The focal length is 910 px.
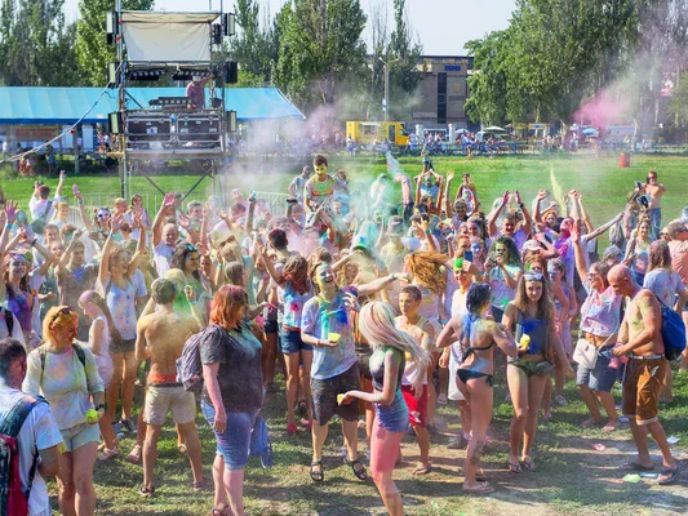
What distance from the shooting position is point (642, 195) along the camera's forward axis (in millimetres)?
11950

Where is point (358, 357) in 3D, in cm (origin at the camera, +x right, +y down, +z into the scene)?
(10, 71, 649)

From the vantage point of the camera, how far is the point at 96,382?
17.0 feet

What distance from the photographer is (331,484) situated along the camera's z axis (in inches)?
249

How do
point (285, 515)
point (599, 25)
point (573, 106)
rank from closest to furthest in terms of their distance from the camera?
point (285, 515), point (599, 25), point (573, 106)

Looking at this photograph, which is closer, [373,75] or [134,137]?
[134,137]

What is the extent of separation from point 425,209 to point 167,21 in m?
7.25

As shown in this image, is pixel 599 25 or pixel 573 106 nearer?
pixel 599 25

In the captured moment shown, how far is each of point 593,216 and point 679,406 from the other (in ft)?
46.7

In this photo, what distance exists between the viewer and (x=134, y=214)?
10572 mm

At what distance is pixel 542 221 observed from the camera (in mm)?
10326

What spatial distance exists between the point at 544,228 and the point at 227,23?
7.70m

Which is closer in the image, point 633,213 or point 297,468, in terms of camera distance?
point 297,468

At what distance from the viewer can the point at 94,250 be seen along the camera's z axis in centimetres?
994

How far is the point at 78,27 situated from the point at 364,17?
688 inches

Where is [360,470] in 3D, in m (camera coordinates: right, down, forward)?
(0.12, 1.48, 6.37)

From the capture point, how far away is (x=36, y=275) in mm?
8007

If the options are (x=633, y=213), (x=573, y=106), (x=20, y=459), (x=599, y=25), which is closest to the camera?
(x=20, y=459)

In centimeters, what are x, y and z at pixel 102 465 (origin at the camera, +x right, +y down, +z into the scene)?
(-176, 151, 664)

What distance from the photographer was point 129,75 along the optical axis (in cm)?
1570

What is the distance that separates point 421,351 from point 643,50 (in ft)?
90.6

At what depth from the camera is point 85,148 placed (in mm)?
35347

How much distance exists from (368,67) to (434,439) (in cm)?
5317
